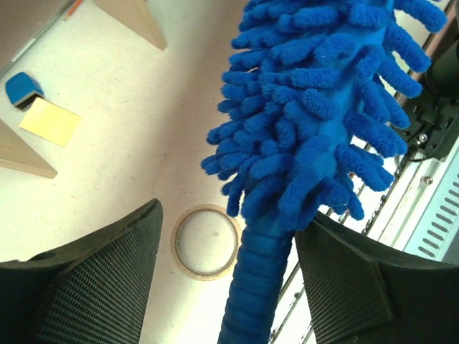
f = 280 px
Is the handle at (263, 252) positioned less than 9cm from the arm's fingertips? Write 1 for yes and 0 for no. 1
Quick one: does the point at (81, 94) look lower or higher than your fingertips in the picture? higher
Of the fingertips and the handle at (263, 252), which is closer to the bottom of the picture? the handle at (263, 252)
